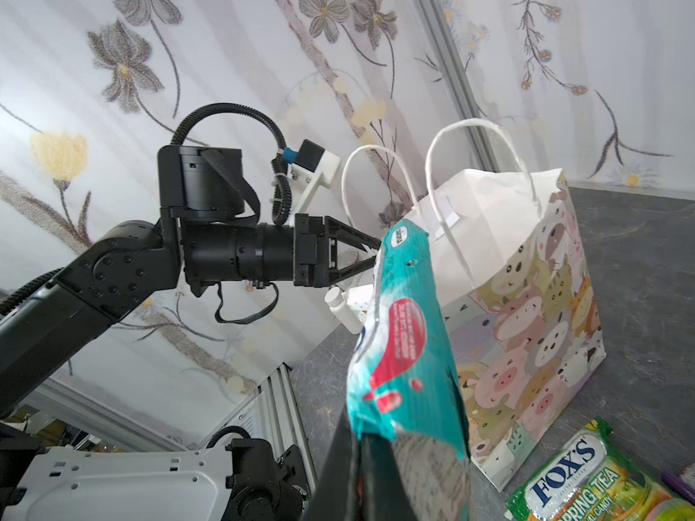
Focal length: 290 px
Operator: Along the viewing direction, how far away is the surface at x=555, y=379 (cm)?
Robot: I'd estimate 31.7 cm.
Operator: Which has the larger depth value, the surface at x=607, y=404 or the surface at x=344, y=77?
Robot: That's the surface at x=344, y=77.
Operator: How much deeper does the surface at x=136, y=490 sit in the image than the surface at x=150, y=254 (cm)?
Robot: Close to 6.5 cm.
